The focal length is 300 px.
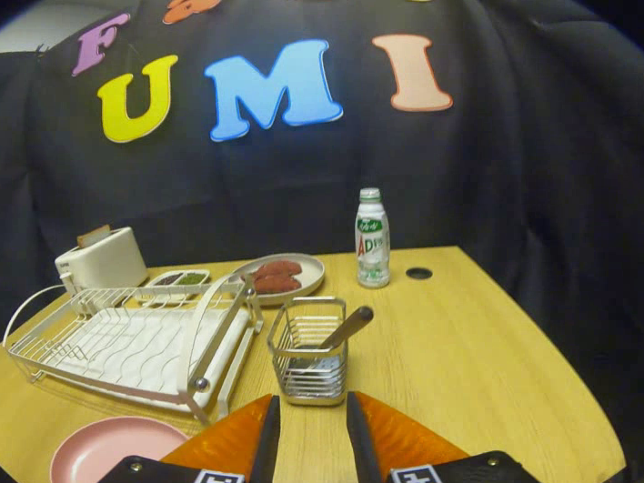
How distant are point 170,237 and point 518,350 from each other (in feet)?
2.788

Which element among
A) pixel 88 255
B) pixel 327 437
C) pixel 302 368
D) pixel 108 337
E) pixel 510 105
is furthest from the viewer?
pixel 510 105

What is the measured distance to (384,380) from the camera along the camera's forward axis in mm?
290

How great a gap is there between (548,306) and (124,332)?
0.966m

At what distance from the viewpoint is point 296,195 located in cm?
71.2

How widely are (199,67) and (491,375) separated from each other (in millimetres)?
961

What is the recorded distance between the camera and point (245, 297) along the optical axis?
0.398 m

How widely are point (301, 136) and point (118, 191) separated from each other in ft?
1.851

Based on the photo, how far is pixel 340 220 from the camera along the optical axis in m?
0.718

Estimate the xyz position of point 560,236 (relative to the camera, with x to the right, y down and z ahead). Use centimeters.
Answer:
(59.7, -4.4, 56.9)

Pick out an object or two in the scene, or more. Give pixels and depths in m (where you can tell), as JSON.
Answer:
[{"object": "wire basket", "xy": [309, 351]}, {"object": "wooden table", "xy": [448, 351], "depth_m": 0.323}]

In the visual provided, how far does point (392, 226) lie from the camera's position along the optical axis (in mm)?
715

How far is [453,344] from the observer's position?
335 millimetres

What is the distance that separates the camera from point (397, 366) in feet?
1.022

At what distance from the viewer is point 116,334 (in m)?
0.413

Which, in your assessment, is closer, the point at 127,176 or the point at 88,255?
the point at 88,255

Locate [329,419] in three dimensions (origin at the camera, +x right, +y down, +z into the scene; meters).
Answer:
(0.009, 0.197, 0.240)

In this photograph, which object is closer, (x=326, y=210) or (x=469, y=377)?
(x=469, y=377)
